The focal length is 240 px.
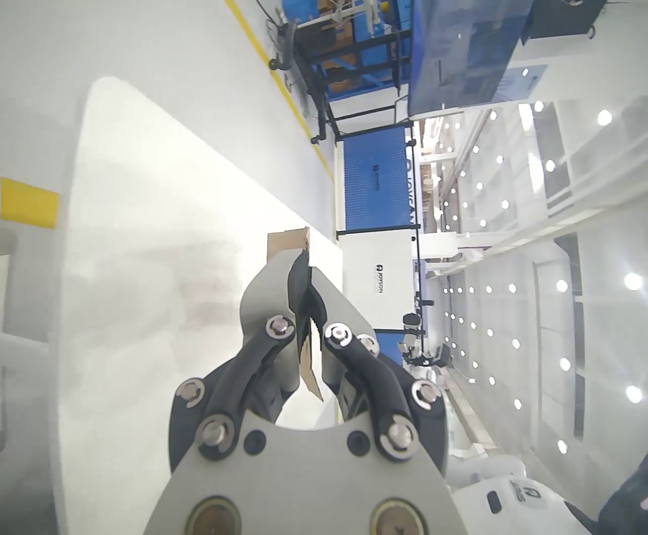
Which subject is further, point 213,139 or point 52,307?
point 213,139

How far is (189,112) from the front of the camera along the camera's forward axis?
1.066 metres

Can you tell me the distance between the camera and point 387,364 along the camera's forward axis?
8.6 cm

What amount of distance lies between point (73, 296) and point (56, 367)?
49mm

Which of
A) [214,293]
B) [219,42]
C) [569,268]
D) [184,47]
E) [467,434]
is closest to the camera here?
[214,293]

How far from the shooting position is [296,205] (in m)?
2.240

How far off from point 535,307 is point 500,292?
1.086 meters

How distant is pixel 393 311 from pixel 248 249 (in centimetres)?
327.2

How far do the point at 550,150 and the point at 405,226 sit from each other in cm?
330.8

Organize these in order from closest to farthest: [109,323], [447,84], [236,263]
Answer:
[109,323], [236,263], [447,84]

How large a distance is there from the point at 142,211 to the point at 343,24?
3.296m

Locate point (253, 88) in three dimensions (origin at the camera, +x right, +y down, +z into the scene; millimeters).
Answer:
(-378, -1245, 1595)

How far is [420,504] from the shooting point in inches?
1.86

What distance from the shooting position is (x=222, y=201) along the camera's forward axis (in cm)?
31.8

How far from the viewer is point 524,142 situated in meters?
4.424

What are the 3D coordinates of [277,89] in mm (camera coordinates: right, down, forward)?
(-263, -1496, 1938)

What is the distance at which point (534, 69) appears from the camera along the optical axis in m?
2.603

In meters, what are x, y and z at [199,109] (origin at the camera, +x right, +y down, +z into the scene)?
(-0.530, -0.781, 1.125)

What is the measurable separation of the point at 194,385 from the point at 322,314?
5.5 cm

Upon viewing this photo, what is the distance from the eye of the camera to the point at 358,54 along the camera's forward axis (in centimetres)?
231.3

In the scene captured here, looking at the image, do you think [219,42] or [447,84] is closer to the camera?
[219,42]

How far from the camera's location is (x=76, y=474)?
159mm
